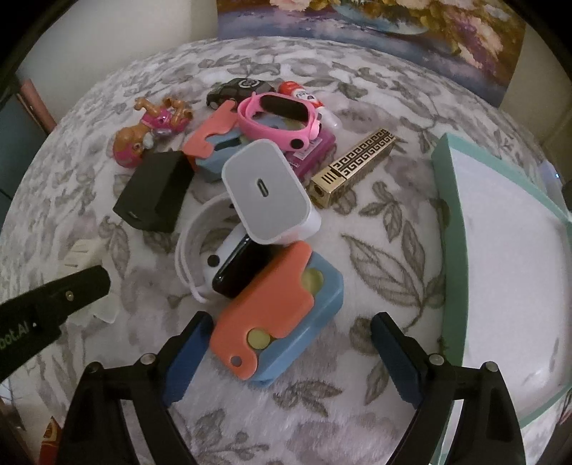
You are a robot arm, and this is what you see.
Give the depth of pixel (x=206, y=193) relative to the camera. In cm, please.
The z-distance from the camera to pixel (x=206, y=193) is 14.1 centimetres.
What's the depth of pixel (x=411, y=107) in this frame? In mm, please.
Pixel (x=411, y=107) lies at roughly 174 millimetres from the camera.
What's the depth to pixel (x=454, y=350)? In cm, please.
In camera coordinates, pixel (x=454, y=350) has a depth of 8.3 centimetres.
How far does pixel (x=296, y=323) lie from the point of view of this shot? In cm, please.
From where the picture was taken, pixel (x=296, y=323) is about 9.5 centimetres away.
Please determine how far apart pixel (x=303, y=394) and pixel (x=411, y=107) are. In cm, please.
The straight-line distance between pixel (x=303, y=394) and pixel (x=411, y=107) is 27.5 centimetres.
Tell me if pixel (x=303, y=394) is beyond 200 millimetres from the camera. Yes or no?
No
